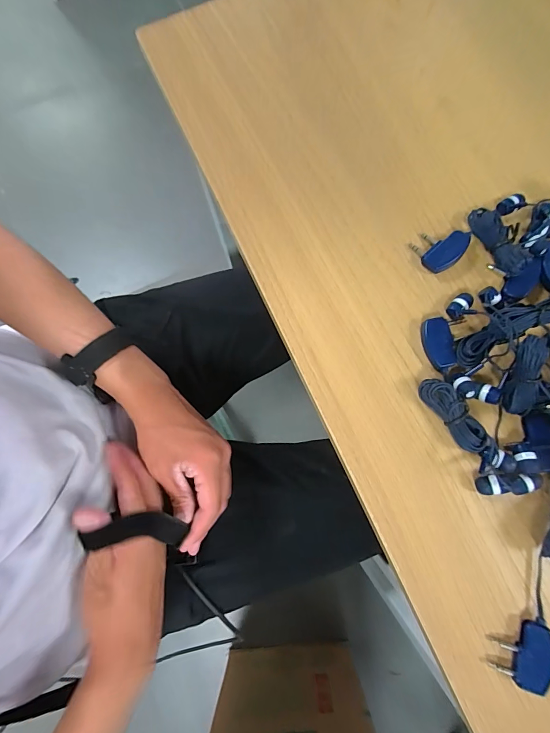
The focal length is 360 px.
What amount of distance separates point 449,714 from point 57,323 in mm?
1198

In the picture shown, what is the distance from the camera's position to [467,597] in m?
0.22

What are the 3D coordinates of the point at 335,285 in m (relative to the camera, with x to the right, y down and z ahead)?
(0.044, -0.059, 0.262)

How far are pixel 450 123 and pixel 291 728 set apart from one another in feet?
2.99

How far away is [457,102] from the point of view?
0.30 m

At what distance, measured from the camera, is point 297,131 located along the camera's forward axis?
294 millimetres

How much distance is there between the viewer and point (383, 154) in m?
0.29

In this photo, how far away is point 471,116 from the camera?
0.986ft

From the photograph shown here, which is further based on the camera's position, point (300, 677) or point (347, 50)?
point (300, 677)

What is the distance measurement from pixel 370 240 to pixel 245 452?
286 millimetres

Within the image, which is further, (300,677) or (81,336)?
(300,677)

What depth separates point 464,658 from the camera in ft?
0.70

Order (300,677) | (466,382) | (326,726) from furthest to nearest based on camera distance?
(300,677)
(326,726)
(466,382)

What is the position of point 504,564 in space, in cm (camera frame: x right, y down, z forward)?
(14.3, 12.3, 22.3)

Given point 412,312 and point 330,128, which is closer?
point 412,312

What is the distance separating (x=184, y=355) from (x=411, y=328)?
261 millimetres

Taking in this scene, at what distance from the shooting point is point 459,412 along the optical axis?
0.23m

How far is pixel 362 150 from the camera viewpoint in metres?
0.29

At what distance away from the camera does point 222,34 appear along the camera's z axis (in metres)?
0.31

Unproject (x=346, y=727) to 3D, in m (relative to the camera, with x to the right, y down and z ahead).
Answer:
(0.125, 0.628, 0.623)

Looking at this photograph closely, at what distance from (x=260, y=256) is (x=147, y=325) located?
200 mm

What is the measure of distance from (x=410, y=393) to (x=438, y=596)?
125mm

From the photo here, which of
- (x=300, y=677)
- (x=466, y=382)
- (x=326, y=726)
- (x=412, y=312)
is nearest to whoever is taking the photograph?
(x=466, y=382)
